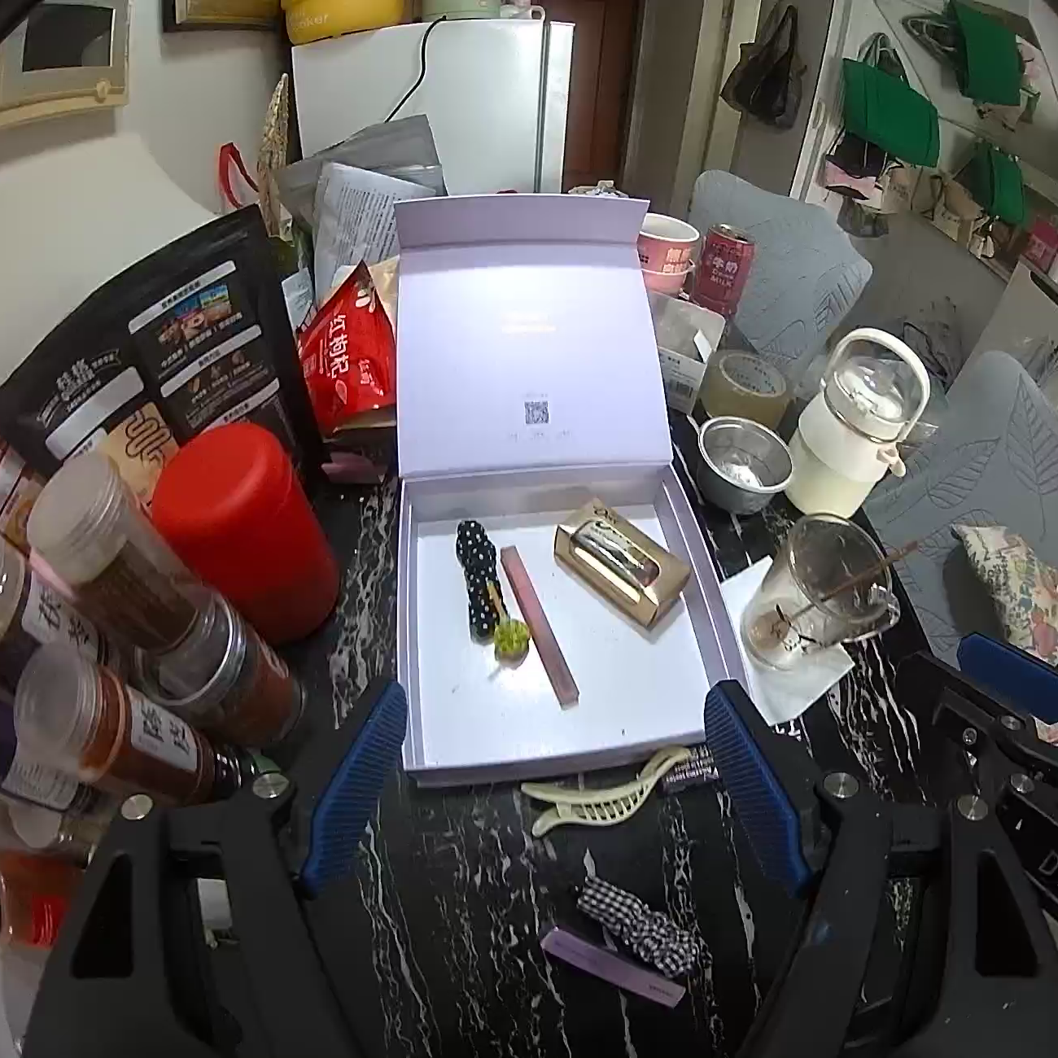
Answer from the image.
Input: Looking at the gold box at x=622, y=563, how wide is it in mm?
Output: 56
Input: What is the true 3D distance from the white box at x=532, y=405 to the gold box at x=622, y=563 in mm?
Output: 144
Input: How far does the white box at x=532, y=405 lie from the point of view of this shot in mm?
Output: 387
Input: Longest side of the gold box at x=622, y=563 — how long in mm?
Output: 103
Input: What is the distance between the camera and the gold box at x=622, y=563 in mm?
Output: 363
